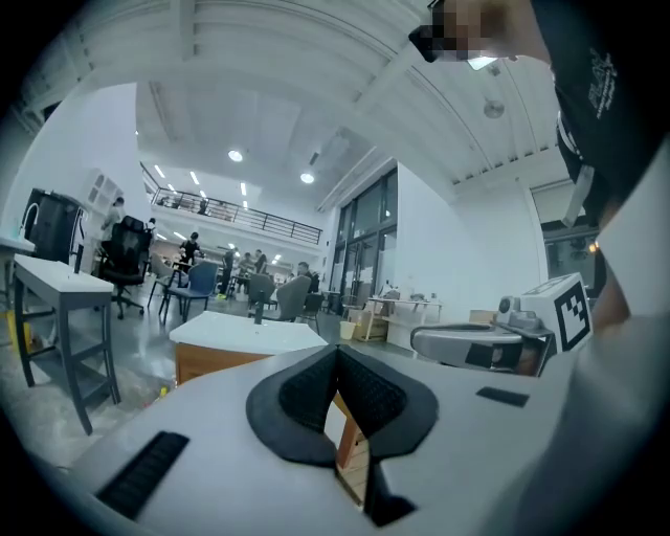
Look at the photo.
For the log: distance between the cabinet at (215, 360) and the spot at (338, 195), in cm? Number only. 641.0
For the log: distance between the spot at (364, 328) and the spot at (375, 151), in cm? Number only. 468.9
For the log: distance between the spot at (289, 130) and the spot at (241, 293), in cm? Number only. 526.5
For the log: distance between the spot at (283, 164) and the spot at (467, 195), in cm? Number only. 591.6
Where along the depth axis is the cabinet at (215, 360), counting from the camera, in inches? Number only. 16.8
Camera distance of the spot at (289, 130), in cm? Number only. 389.0
